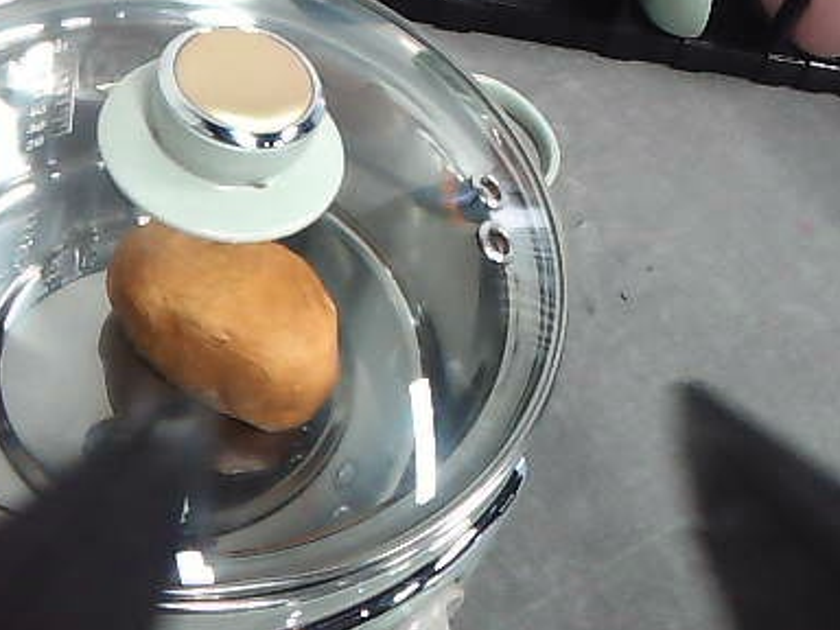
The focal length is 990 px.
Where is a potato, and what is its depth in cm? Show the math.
Location: (232, 322)
Opposite edges: (119, 249), (337, 380)
Apparent span = sqrt((337 - 119)^2 + (380 - 249)^2) = 254 px
True span: about 8.9 cm
Depth = focal length * true span / apparent span = 990 * 8.9 / 254 = 34.7 cm
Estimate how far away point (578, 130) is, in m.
0.625
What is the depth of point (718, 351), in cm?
54.1
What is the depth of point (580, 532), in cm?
44.4
